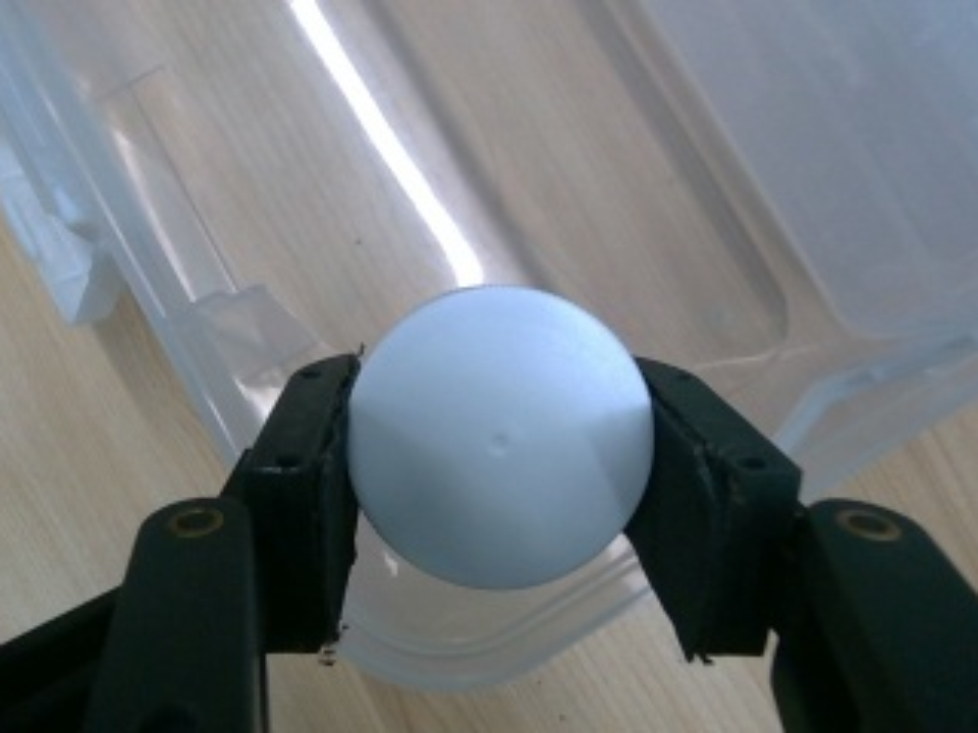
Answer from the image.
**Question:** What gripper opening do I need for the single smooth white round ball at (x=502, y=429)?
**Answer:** ~40 millimeters.

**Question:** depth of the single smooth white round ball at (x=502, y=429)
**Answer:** ~85 millimeters.

